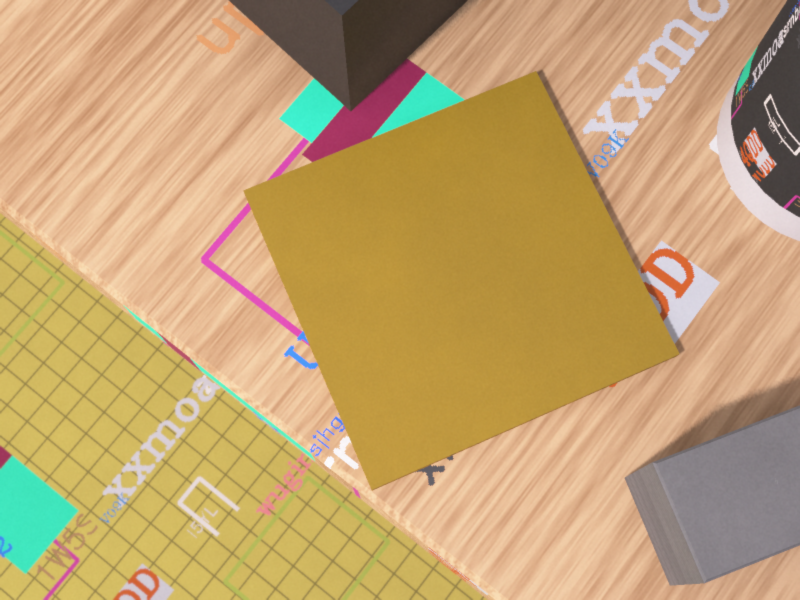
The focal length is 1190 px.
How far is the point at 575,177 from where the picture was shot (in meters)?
0.332

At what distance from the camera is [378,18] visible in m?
0.305

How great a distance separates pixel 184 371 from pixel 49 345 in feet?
0.363

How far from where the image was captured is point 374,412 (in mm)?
316

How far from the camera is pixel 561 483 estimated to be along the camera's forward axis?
31.5cm

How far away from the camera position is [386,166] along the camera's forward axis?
0.333 metres

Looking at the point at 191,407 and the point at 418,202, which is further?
the point at 191,407

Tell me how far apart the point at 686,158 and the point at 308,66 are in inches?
4.36

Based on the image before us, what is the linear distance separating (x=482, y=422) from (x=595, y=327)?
4.0cm

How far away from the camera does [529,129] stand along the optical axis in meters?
0.336

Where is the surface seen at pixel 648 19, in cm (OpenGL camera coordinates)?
(7.3, 8.2, -34.8)

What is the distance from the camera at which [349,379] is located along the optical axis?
12.52 inches

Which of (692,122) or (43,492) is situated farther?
(43,492)

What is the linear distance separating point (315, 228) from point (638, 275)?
9.0 cm

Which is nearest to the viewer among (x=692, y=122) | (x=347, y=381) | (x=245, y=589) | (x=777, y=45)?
(x=777, y=45)

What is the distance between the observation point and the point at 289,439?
1.089 ft

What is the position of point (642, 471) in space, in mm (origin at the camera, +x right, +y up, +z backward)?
(60, -42, -292)
